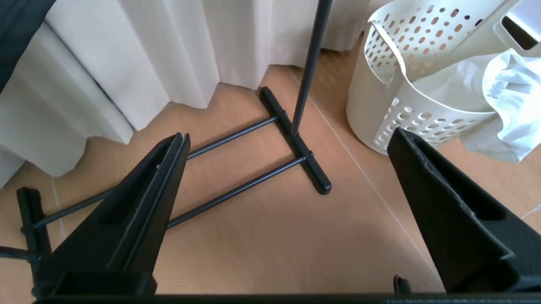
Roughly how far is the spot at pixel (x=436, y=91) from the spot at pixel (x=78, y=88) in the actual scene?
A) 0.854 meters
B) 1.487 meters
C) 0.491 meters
A) 0.854 meters
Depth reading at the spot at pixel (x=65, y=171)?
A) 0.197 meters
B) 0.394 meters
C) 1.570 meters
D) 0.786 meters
D) 0.786 meters
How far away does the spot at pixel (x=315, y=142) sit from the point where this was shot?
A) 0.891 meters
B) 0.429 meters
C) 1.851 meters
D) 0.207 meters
A) 0.891 meters
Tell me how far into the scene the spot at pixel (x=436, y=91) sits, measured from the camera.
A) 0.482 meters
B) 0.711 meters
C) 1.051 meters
B) 0.711 meters
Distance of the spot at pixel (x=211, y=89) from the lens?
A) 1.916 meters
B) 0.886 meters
B) 0.886 meters
